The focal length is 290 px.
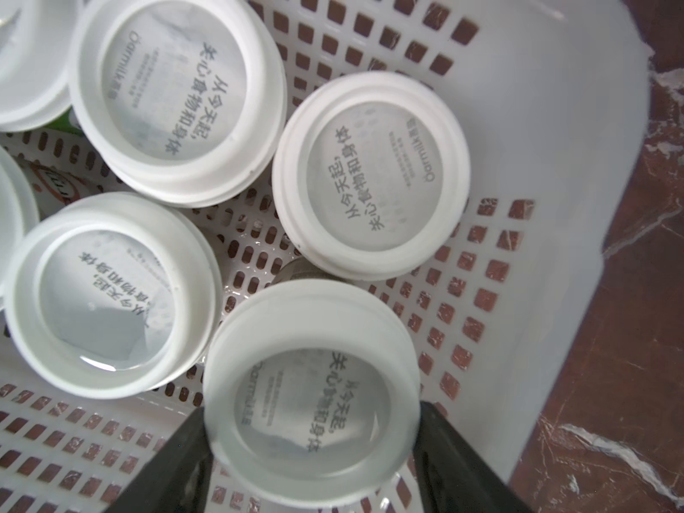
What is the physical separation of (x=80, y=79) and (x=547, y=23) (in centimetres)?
14.3

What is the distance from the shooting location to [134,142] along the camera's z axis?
0.09m

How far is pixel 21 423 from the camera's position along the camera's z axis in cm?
14.2

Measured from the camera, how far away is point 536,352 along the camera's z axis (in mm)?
94

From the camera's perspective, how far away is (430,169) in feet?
0.34

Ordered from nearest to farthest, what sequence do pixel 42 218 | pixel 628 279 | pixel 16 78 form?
pixel 16 78
pixel 42 218
pixel 628 279

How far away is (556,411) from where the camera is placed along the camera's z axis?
222 millimetres

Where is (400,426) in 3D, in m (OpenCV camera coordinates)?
(0.016, 0.046, 0.085)

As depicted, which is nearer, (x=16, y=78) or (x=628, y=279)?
(x=16, y=78)

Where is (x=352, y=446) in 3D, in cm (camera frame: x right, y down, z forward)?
(0.3, 5.3, 8.8)

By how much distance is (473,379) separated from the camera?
102 millimetres

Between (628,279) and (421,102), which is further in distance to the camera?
(628,279)

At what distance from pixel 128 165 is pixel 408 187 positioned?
0.10m

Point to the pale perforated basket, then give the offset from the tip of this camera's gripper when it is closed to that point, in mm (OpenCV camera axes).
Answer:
[533, 133], offset (72, -88, 7)

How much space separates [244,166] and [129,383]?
8.3cm

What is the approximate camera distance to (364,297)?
0.09 meters

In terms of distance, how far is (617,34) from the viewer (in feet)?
0.28

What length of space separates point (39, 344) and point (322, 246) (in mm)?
104
